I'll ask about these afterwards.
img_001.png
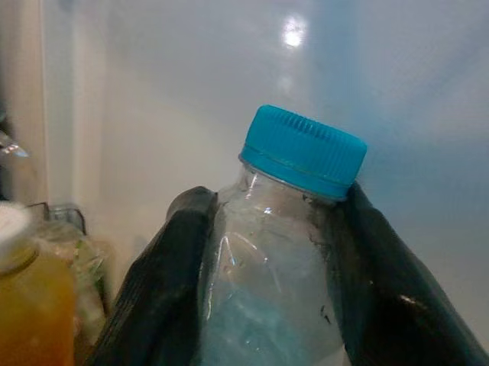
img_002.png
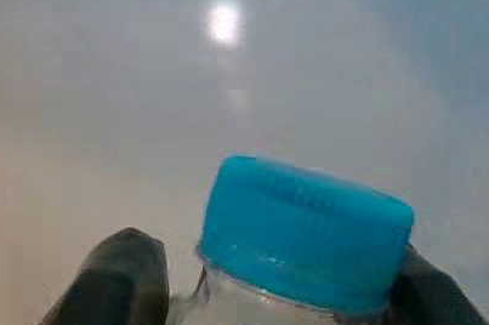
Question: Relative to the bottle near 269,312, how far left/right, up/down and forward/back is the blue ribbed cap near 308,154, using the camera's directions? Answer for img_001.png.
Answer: right 9 mm / up 39 mm / back 1 mm

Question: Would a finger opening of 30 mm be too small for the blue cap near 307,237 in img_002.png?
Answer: no

